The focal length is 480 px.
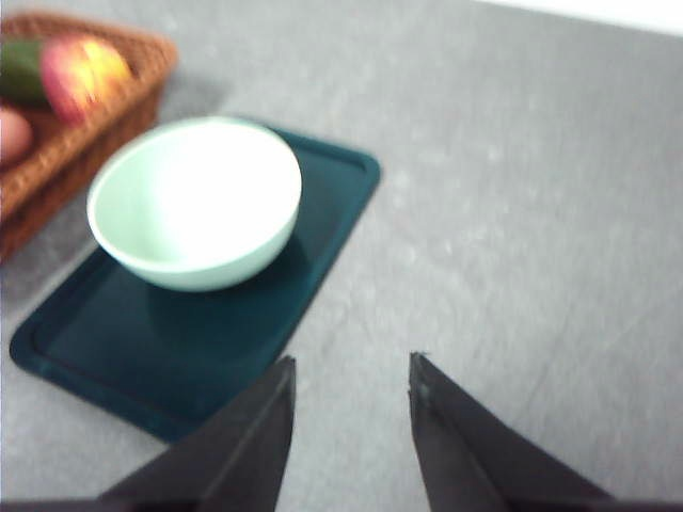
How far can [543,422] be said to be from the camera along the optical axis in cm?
28.1

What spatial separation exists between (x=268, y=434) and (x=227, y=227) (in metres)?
0.281

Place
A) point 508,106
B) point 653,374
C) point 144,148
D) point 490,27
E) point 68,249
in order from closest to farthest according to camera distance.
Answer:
1. point 653,374
2. point 144,148
3. point 68,249
4. point 508,106
5. point 490,27

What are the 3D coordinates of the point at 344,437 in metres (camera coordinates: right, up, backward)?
(-0.004, -0.105, -0.277)

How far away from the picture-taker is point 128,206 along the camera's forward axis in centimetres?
32.6

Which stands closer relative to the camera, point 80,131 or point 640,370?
point 640,370

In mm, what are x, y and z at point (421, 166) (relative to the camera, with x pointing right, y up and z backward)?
(61, 76, -415)

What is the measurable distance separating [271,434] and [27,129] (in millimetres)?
434

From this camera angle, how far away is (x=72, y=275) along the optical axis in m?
0.342

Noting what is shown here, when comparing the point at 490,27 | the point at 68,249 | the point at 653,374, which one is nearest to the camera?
the point at 653,374

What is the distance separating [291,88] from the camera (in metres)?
0.489

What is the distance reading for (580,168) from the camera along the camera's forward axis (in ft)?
1.353

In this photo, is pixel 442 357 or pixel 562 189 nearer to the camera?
pixel 442 357

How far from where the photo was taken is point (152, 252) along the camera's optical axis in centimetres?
33.0

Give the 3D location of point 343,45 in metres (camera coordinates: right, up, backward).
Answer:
(-0.008, 0.233, -0.538)

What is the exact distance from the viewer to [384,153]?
0.427 metres

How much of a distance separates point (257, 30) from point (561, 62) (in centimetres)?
33.8

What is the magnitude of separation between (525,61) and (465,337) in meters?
0.345

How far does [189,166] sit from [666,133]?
0.415 meters

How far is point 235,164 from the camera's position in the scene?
0.358m

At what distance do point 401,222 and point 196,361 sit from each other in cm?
18.0

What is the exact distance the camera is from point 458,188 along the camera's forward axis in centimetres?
39.9

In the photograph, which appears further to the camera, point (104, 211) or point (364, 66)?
point (364, 66)
